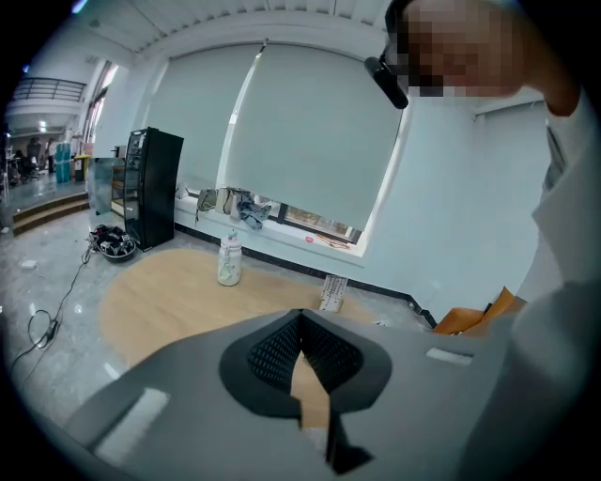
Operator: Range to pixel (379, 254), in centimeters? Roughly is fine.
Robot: 137
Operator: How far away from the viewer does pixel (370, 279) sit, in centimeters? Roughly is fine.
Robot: 148
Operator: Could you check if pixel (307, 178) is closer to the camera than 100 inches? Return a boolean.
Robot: True
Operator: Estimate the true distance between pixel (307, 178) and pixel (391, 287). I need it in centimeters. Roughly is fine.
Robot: 160
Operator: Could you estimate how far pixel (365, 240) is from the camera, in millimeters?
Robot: 1418
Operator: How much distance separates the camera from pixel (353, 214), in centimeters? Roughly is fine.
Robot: 144
